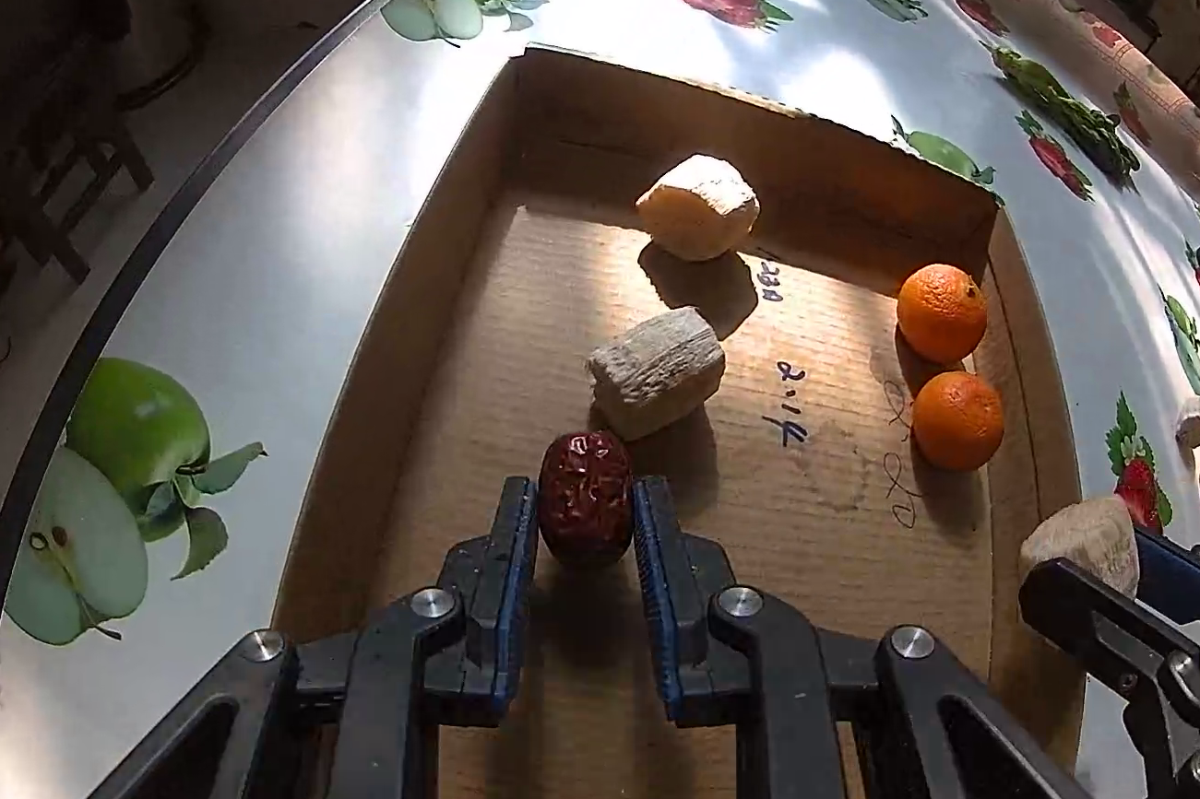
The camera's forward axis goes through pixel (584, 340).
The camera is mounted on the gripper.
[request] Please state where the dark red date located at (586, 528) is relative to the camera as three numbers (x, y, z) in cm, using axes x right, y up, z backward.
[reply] 0.0, -3.7, -11.1
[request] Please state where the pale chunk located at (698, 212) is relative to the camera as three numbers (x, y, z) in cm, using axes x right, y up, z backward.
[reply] 3.4, 4.0, -16.6
